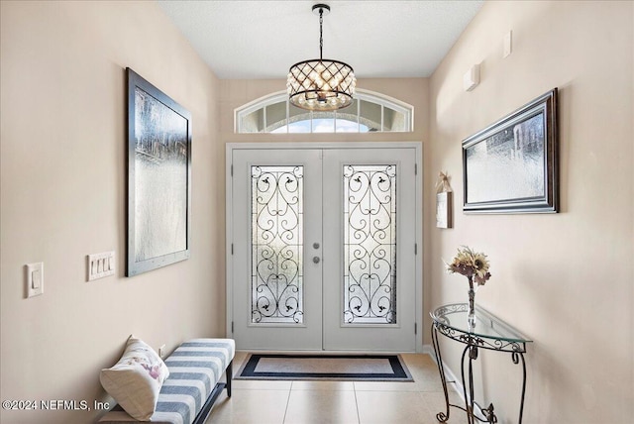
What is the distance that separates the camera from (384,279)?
3.90m

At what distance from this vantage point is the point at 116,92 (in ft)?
6.75

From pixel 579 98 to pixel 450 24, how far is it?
1550mm

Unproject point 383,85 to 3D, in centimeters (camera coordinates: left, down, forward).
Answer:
(-68, -128, 396)

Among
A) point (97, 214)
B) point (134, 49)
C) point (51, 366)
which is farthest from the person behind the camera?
point (134, 49)

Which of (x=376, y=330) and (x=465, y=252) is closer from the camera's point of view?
(x=465, y=252)

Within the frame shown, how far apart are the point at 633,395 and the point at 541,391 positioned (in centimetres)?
63

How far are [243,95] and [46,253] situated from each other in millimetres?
2807

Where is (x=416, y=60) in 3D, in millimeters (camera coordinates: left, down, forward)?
(-898, -1362, 3535)

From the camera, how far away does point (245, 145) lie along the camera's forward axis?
3.92 m

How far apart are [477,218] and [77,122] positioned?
2.40 metres

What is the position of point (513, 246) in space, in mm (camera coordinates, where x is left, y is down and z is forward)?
(-1092, 190, 2178)

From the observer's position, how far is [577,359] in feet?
5.35

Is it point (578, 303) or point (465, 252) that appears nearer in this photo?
point (578, 303)

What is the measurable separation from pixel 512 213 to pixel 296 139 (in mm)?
2296

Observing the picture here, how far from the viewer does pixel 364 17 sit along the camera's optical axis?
9.10 ft

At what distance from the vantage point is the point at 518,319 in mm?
2111

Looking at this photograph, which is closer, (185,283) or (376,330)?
(185,283)

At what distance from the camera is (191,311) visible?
3203mm

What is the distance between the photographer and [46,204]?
154 cm

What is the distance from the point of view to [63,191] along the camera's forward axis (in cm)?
164

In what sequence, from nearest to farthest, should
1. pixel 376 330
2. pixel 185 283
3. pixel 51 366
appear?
pixel 51 366 → pixel 185 283 → pixel 376 330

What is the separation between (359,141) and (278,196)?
97 cm
